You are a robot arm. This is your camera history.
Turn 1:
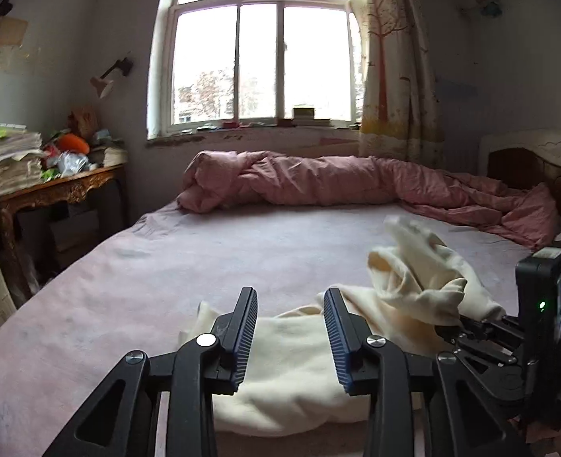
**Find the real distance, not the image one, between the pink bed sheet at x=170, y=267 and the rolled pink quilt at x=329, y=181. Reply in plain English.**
Estimated: 72.5 cm.

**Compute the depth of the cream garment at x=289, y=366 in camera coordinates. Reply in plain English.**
It's about 23.0 cm away.

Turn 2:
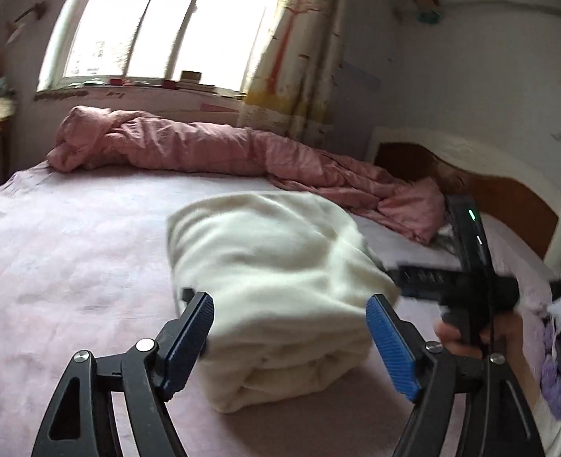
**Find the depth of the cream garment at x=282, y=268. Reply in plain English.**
I'd estimate 20.5 cm.

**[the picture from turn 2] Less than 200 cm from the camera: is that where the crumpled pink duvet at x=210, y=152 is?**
yep

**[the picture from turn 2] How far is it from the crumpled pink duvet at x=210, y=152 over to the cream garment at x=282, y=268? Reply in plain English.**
Around 86.2 cm, point to point.

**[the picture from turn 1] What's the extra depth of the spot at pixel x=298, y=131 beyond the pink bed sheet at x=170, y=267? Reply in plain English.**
Around 74.4 cm, I think.

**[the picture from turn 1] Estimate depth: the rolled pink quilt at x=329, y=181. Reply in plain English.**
It's about 100.1 cm away.

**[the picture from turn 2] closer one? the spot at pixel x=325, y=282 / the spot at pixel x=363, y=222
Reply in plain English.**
The spot at pixel x=325, y=282 is nearer the lens.

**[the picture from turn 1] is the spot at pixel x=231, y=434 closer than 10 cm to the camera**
nope

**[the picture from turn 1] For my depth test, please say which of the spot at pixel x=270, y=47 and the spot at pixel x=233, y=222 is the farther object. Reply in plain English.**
The more distant is the spot at pixel x=270, y=47.

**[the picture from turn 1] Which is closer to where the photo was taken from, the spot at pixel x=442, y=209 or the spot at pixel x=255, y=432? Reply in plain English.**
The spot at pixel x=255, y=432.

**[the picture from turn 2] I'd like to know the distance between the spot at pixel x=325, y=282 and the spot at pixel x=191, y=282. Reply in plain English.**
Looks like 11.3 cm.

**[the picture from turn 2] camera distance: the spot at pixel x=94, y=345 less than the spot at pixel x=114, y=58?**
yep

